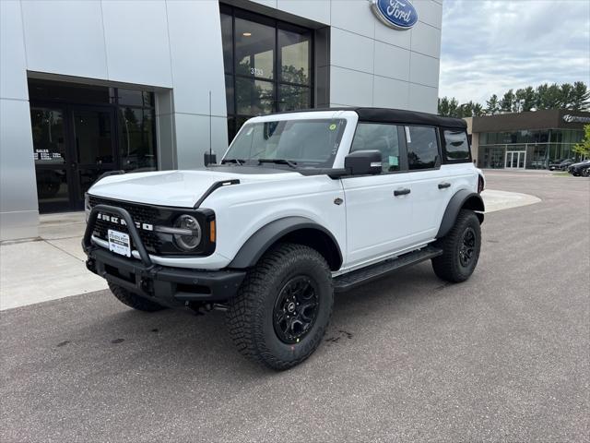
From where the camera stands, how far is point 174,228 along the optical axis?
279 centimetres

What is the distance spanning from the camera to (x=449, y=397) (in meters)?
2.85

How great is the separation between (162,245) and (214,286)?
476 mm

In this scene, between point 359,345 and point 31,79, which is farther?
point 31,79

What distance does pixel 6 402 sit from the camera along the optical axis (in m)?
2.82

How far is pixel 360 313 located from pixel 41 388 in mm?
2748

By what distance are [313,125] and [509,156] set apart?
52.2 metres

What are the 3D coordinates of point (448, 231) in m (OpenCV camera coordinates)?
(1.71, 0.11, 4.88)

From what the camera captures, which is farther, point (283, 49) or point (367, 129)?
point (283, 49)

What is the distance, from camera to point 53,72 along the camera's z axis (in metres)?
8.15

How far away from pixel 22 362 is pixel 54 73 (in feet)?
21.6

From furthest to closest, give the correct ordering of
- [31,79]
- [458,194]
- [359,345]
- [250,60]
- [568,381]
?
[250,60]
[31,79]
[458,194]
[359,345]
[568,381]

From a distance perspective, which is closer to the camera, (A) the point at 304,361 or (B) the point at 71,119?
(A) the point at 304,361

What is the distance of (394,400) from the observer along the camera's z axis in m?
2.81

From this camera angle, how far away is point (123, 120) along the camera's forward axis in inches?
435

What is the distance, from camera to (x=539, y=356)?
3412 mm

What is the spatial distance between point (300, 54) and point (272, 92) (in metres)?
1.66

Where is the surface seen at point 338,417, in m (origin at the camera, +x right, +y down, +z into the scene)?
(0.26, 1.18, 2.63)

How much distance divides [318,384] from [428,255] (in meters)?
2.22

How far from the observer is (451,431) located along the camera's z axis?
2.51m

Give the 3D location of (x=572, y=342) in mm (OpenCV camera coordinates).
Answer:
(2320, 1015, 3674)

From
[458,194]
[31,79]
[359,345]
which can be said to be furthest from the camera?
[31,79]

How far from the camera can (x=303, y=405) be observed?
276cm
